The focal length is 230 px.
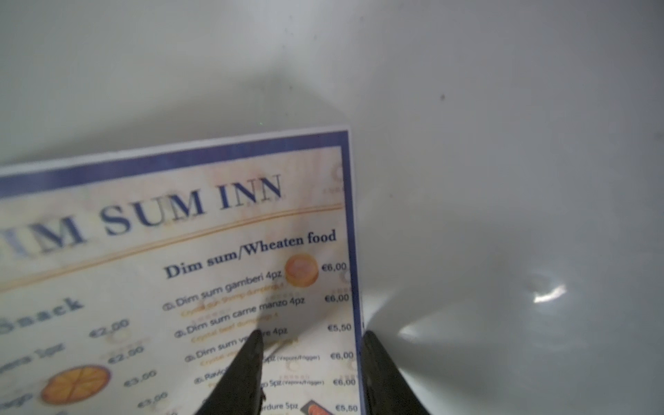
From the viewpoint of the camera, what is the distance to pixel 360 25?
64 millimetres

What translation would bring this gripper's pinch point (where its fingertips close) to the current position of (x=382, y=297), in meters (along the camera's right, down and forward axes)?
(0.023, -0.020, -0.009)

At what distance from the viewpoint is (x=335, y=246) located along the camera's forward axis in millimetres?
83

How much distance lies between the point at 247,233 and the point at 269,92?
4.4cm

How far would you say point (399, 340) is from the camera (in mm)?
87

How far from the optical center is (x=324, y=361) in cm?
9.6

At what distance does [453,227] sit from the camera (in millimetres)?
68

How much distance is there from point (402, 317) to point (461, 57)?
77 mm

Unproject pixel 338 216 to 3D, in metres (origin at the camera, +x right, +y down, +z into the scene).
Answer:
(0.007, 0.002, 0.080)

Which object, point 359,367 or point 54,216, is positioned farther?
point 359,367

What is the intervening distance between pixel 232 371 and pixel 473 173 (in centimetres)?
8.8

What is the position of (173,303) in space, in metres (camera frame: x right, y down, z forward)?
(-0.050, 0.030, 0.079)

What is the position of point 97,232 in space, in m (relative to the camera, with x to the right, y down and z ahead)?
(-0.064, 0.006, 0.067)

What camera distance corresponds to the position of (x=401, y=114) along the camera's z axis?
66 mm

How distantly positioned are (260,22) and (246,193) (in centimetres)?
4.8

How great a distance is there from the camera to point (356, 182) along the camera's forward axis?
0.259 feet

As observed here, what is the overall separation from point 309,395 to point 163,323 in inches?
2.64

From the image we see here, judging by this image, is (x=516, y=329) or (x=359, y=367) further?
(x=359, y=367)

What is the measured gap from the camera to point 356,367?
0.315ft

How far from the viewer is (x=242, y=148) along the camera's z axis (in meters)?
0.070

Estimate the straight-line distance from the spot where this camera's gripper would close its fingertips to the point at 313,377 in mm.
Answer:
17

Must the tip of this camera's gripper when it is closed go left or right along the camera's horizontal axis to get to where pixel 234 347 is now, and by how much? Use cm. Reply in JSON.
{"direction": "left", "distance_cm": 3.4}

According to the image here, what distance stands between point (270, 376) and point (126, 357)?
5.3cm
